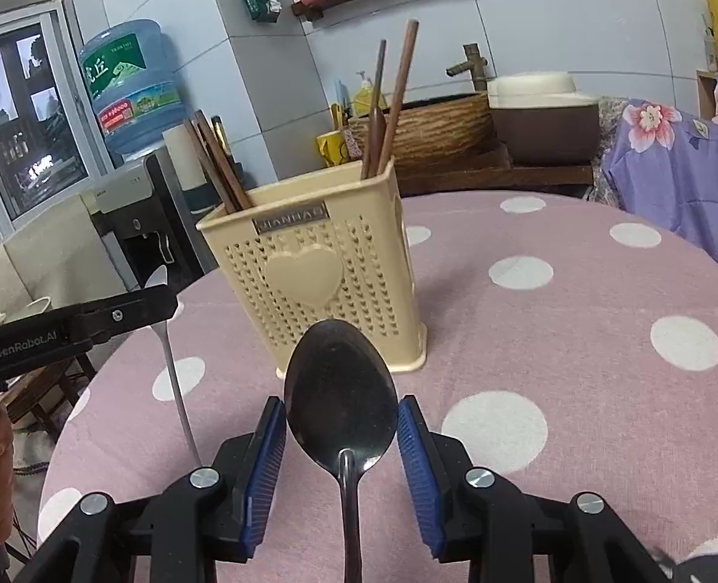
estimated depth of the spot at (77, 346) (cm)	11.2
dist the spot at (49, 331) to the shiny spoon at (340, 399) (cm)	10.9
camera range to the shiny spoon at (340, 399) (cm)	12.5
